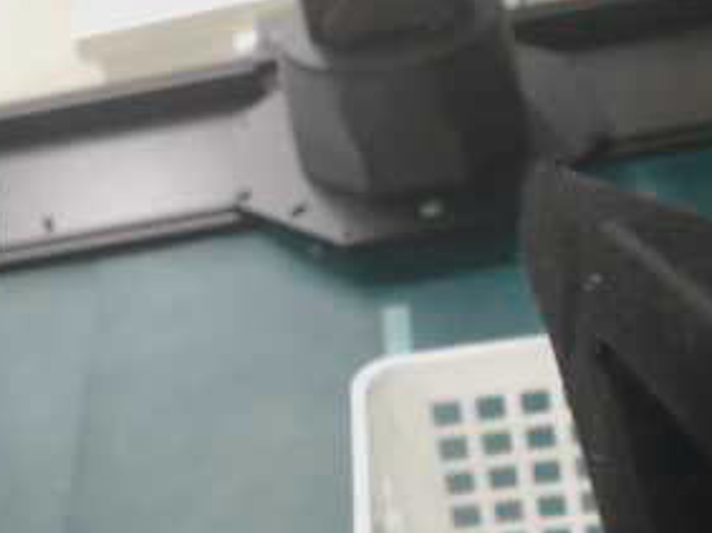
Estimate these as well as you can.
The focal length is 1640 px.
1. What is the Euclidean distance between point x=458, y=238 and point x=170, y=205 in centimetres? Roughly is fine. Just the number.
17
2. Give me the range from the camera to point x=374, y=448. (Unit: centimetres) Roughly is fine. Just the number.
55
3. What distance is point x=71, y=362 from the camera at in centimetres? Roughly is fine. Just the number.
80
4. Distance of point x=458, y=238 from camera < 50cm?
No
5. From the viewpoint of this shot, is point x=400, y=44 under 41cm away?
No
